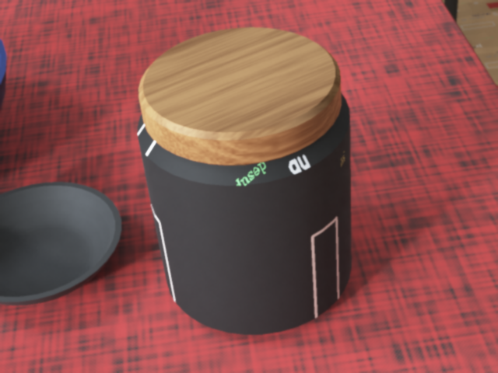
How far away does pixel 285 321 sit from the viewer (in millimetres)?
369

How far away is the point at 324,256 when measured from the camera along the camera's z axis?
1.176ft

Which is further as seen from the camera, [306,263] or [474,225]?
[474,225]

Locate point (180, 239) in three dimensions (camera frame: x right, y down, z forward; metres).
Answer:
(-0.027, 0.021, 0.351)

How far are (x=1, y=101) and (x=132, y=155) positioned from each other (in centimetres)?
7.7

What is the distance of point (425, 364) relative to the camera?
1.183 feet

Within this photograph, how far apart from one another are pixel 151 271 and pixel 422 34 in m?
0.255

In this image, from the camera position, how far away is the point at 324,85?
33.0 centimetres

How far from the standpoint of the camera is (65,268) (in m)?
0.416

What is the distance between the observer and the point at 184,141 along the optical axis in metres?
0.319

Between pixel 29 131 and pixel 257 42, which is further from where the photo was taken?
pixel 29 131

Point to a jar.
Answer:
[249,177]

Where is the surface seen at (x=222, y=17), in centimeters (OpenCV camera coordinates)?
(-1.8, -11.5, 60.0)

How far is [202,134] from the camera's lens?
0.314 m

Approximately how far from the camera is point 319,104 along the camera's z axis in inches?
12.64

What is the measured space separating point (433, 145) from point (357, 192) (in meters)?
0.056

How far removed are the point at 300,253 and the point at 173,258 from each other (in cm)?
5.4

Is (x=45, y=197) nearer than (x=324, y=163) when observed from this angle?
No
